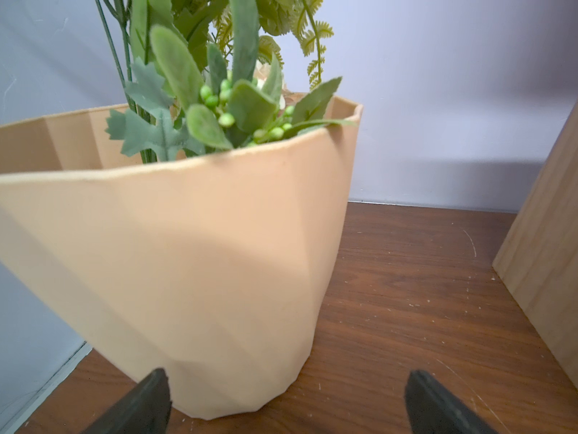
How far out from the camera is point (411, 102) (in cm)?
39.8

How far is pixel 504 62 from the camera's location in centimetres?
34.7

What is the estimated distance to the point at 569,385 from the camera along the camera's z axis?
18.0 centimetres

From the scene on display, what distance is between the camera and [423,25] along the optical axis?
35.4cm

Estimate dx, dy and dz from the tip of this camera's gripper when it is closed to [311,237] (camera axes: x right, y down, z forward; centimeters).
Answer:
(1.1, -4.9, 1.5)

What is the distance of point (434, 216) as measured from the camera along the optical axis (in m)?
0.402

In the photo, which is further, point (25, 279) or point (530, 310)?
point (530, 310)

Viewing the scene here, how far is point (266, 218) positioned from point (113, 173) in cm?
4.5

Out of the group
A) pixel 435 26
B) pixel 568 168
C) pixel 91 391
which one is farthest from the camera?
pixel 435 26

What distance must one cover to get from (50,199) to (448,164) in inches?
19.46

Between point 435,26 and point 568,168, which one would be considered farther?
point 435,26

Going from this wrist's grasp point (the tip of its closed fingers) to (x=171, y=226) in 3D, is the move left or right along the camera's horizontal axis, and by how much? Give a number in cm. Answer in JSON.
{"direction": "left", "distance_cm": 3.4}

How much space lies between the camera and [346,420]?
0.538 ft

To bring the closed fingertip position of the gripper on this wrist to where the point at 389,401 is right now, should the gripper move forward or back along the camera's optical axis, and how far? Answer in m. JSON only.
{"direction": "forward", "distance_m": 0.083}

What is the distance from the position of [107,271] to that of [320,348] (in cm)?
18.5

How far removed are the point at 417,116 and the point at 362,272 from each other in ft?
0.872

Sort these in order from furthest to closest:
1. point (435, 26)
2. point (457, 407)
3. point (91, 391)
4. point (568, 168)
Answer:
point (435, 26), point (568, 168), point (91, 391), point (457, 407)

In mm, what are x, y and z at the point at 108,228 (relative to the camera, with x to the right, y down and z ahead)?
(-53, 3, 70)

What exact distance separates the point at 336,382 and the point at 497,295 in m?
0.204

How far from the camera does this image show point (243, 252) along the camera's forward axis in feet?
0.284

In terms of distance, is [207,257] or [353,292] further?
[353,292]

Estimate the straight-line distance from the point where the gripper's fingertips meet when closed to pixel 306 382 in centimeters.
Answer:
11.8

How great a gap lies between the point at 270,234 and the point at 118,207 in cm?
4.7

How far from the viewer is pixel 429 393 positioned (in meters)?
0.073

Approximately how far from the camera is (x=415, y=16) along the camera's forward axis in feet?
1.159

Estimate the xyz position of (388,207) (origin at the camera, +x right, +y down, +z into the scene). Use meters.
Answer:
(0.175, -0.014, 0.434)

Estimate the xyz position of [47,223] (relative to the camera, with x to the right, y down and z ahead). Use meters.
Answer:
(-0.069, 0.002, 0.068)
